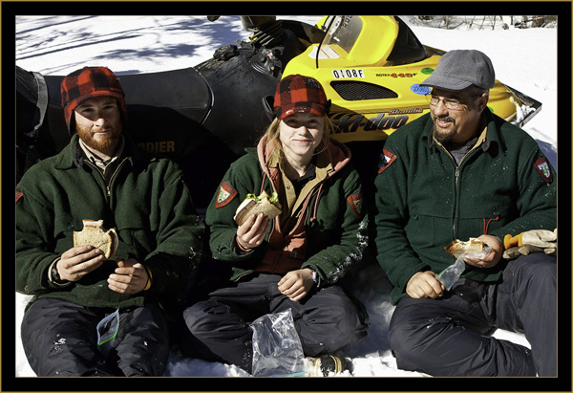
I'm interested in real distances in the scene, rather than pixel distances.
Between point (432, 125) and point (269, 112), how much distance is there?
977 millimetres

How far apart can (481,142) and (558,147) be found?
1.88ft

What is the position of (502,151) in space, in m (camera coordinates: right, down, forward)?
(1.10, -0.23, 2.98)

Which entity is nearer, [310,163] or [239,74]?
[310,163]

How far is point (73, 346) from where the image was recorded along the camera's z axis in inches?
98.7

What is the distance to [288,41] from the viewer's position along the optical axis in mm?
3957

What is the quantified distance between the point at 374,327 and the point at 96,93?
1887 millimetres

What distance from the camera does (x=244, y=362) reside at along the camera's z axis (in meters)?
2.84

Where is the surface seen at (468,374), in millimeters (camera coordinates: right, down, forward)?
(834, 814, 2691)

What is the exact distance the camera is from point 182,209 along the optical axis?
291 centimetres

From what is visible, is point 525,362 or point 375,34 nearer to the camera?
point 525,362

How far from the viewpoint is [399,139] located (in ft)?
10.1

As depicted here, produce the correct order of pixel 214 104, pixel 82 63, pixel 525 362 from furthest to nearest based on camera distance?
pixel 82 63 > pixel 214 104 > pixel 525 362

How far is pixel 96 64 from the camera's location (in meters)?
6.40

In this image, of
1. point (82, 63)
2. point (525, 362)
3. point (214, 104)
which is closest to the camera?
point (525, 362)

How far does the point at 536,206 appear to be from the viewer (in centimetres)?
300

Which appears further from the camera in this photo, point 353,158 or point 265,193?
point 353,158

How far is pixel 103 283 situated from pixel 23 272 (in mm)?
360

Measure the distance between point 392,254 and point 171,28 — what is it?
6415mm

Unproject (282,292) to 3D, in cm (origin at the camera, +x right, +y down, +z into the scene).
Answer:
(-2, 46, 285)

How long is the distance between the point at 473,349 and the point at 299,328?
83cm

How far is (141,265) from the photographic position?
8.86 ft

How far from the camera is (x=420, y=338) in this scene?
2.77 metres
